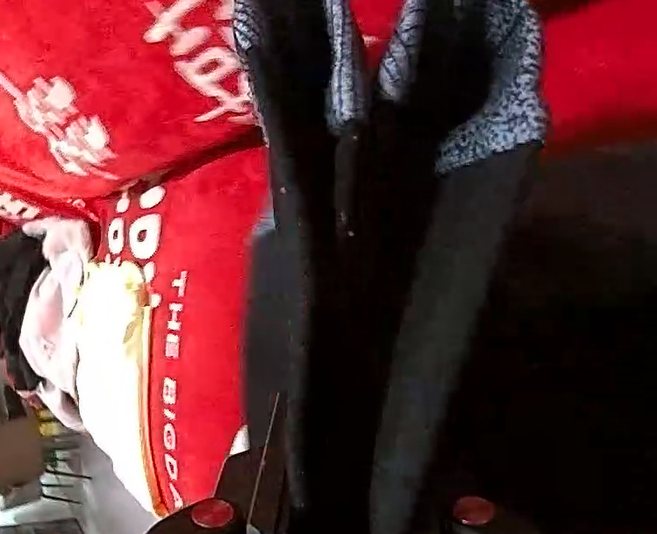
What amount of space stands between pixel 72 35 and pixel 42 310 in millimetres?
985

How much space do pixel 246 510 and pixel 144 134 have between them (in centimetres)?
46.0

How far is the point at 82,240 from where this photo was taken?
3.675ft

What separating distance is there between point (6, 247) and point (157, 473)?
3.563 ft

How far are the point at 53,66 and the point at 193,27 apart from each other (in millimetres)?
212

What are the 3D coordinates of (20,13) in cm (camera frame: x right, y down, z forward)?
(-26.8, -22.1, 38.0)

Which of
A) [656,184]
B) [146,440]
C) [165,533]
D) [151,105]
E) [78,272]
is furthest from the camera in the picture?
[78,272]

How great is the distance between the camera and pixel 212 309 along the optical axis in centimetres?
52.7

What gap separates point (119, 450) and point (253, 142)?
491mm

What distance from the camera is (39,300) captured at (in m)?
1.200

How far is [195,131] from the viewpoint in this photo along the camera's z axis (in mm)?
443

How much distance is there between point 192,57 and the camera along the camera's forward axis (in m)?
0.361

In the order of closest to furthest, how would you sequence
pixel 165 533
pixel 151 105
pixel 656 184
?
pixel 165 533 → pixel 656 184 → pixel 151 105

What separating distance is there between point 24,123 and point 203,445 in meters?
0.450

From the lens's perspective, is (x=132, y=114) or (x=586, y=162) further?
(x=132, y=114)

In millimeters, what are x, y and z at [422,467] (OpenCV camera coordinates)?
(13, 28, 70)

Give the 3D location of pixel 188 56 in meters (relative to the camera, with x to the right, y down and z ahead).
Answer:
(-0.101, -0.151, 0.361)

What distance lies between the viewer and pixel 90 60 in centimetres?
41.7

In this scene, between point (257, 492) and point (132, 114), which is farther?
point (132, 114)

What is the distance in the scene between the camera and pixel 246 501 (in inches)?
3.39

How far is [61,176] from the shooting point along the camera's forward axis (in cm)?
69.6

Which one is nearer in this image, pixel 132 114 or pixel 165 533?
pixel 165 533

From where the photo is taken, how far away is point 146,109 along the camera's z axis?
44.7 cm
